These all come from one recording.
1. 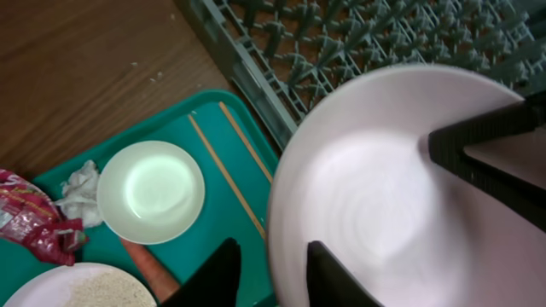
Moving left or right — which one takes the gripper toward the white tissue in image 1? Left
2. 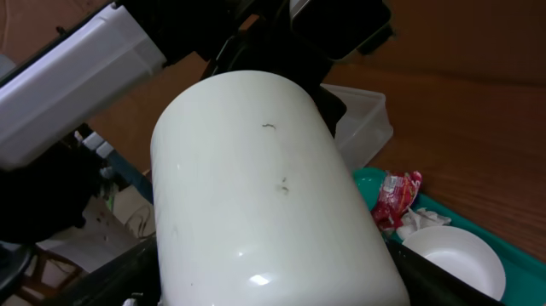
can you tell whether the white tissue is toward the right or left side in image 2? Right
